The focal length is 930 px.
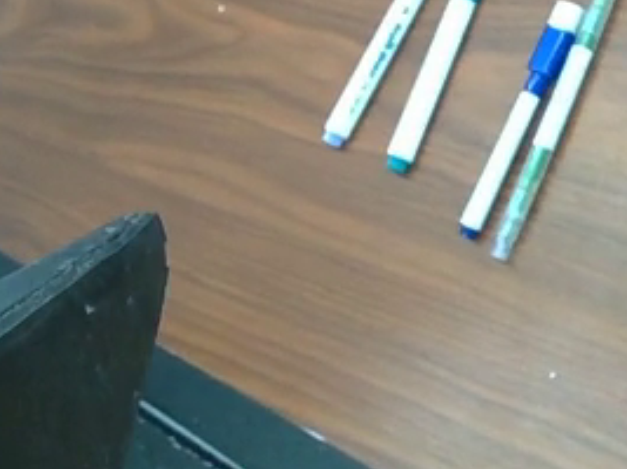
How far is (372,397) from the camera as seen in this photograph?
17.24 inches

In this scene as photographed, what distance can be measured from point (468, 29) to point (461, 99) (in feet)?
0.121

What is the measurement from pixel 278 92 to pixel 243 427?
0.180 m

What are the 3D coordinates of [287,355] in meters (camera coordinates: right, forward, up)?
(-0.011, 0.475, -0.059)

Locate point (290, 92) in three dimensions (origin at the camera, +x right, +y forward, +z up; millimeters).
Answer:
(-12, 515, 79)

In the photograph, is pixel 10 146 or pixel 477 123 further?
pixel 10 146

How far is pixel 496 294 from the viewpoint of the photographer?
40.7 cm

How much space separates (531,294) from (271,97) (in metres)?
0.202

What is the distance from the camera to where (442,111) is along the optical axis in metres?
0.446

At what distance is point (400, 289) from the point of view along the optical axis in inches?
17.34

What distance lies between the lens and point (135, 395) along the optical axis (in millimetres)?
144

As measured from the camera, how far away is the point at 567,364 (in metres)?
0.380

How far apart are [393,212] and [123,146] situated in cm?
21.9

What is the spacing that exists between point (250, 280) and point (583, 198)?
0.191m

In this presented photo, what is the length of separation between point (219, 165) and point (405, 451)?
0.202 meters

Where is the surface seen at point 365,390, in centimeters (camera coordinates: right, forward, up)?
(2.5, 44.1, -7.2)

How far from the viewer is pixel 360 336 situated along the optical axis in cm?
45.0

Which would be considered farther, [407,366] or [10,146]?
[10,146]

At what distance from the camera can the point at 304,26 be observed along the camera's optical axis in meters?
0.520

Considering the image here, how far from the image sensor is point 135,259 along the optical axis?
5.60 inches
